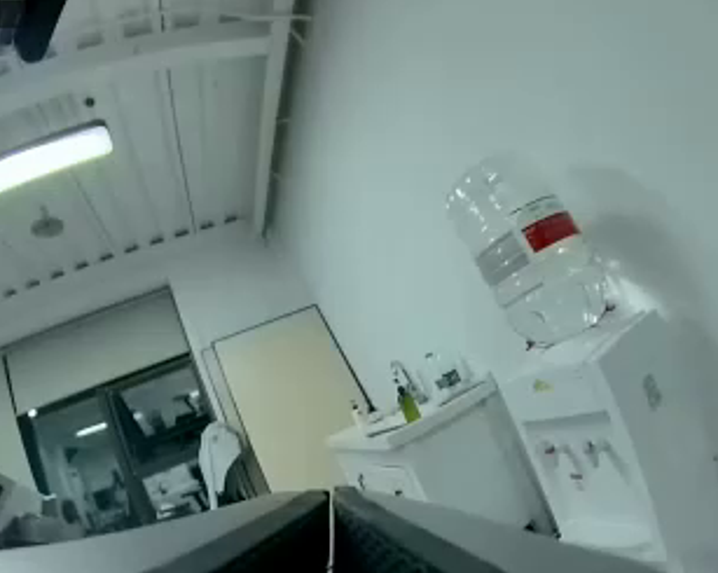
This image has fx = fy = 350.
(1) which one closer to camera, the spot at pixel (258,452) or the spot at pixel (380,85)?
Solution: the spot at pixel (380,85)
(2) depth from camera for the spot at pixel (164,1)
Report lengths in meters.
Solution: 1.30 metres
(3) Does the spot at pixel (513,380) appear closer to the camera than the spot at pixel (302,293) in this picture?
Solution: yes
